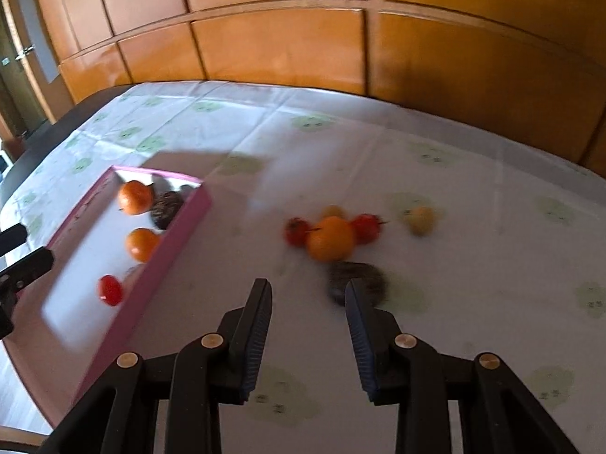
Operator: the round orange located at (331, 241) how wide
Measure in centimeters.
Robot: Looks like 4 cm.
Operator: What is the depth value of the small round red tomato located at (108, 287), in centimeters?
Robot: I'd estimate 21 cm.
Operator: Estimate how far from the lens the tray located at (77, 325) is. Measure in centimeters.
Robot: It's 21 cm away.
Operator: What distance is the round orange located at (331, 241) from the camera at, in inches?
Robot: Roughly 9 in from the viewpoint.
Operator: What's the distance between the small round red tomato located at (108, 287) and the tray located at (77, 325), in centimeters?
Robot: Approximately 7 cm.
